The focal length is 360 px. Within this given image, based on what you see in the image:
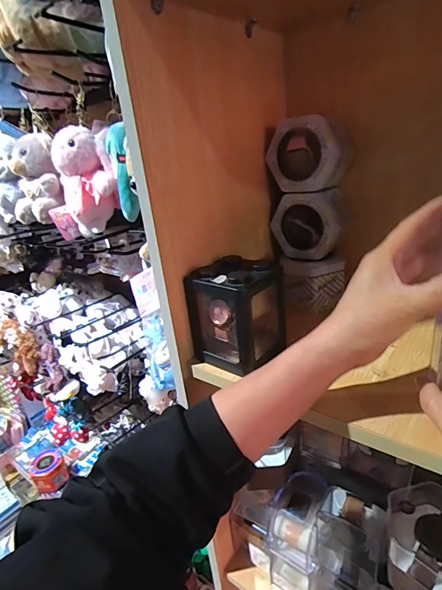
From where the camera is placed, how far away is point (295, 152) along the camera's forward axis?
446 mm

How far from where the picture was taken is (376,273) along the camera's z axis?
28.2cm

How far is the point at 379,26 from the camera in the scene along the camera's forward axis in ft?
1.323

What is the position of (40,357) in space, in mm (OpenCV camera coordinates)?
(-406, 140, 821)

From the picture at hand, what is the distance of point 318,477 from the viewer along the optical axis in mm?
500

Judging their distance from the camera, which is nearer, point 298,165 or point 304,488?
point 298,165

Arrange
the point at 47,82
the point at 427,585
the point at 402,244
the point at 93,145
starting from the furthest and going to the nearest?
the point at 47,82 > the point at 93,145 > the point at 427,585 > the point at 402,244

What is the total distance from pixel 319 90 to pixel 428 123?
137 millimetres

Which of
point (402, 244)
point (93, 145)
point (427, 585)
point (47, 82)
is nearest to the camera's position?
point (402, 244)

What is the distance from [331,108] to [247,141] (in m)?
0.123

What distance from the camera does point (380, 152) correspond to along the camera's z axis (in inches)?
18.21

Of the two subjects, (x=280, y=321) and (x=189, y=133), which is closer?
(x=189, y=133)

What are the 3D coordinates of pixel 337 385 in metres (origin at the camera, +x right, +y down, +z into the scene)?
(0.110, 0.085, 0.344)

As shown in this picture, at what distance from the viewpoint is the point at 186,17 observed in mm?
342

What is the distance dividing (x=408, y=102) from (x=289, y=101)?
148 millimetres

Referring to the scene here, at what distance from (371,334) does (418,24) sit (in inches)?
13.75

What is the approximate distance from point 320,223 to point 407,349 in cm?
18.0

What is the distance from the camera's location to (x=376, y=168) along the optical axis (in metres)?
0.474

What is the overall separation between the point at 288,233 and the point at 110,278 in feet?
2.073

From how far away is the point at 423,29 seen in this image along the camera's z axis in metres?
0.384

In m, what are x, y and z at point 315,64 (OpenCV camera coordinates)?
(0.117, -0.285, 0.451)

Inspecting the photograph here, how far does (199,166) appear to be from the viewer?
380 mm

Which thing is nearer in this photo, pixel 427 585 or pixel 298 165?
pixel 427 585
